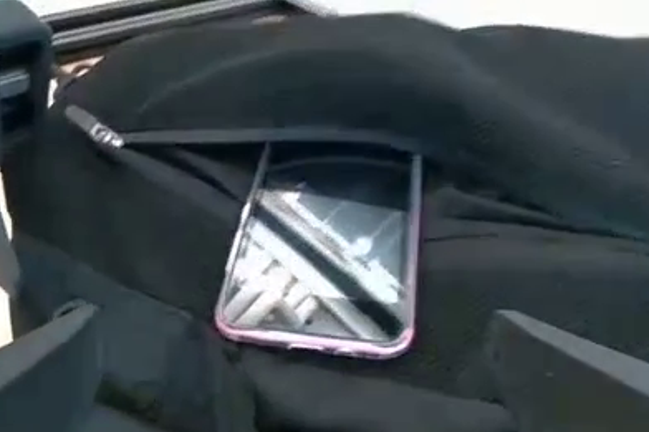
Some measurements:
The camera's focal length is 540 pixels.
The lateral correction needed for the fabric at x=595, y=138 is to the right.
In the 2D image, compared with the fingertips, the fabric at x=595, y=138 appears higher.
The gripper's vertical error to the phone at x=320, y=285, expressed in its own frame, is 3.7 cm down.
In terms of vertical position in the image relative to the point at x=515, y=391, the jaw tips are further up.
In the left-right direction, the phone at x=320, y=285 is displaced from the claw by 1.8 cm right.
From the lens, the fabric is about 21.3 cm away.
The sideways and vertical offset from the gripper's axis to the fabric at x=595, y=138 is 12.8 cm right and 2.1 cm up.
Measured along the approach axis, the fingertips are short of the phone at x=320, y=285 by 10.5 cm.
